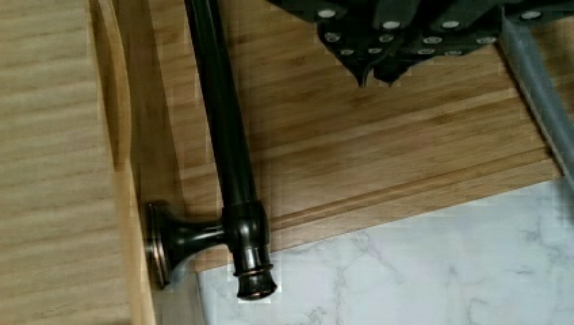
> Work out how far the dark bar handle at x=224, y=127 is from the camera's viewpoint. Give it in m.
0.261
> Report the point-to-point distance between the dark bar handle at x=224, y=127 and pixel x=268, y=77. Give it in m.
0.088
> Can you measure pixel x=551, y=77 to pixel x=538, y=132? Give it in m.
0.043
